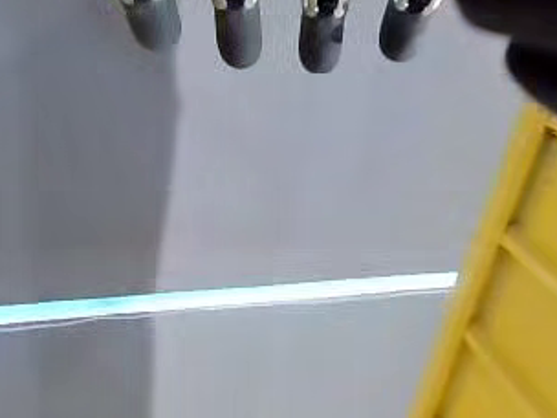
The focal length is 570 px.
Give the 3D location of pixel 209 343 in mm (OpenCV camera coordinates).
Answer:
(-116, 228, 977)

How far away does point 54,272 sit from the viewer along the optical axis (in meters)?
0.81

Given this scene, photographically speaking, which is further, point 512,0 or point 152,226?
point 152,226

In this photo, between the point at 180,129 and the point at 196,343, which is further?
the point at 196,343

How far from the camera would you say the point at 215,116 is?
0.77 m

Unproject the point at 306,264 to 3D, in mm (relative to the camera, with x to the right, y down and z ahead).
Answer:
(48, 93, 958)

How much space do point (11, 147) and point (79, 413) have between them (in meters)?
0.48

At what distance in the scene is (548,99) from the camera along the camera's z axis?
6.8cm

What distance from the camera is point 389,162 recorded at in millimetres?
904

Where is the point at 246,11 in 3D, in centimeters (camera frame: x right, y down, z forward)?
(-1.1, -6.8, 19.6)

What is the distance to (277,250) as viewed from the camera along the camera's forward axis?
923 millimetres

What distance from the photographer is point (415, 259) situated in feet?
3.38

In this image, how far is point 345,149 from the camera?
867 millimetres

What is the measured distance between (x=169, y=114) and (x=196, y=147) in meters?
0.06

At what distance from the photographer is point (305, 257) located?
3.109 ft

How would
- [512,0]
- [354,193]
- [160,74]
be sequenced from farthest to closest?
1. [354,193]
2. [160,74]
3. [512,0]

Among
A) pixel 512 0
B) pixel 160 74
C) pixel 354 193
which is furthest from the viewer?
pixel 354 193

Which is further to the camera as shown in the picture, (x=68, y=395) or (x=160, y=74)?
(x=68, y=395)

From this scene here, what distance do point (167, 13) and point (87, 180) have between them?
0.61 m

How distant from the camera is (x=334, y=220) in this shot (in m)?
0.93

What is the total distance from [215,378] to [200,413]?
0.08m

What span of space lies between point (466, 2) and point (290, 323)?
3.162 ft

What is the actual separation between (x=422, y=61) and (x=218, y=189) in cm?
35.3
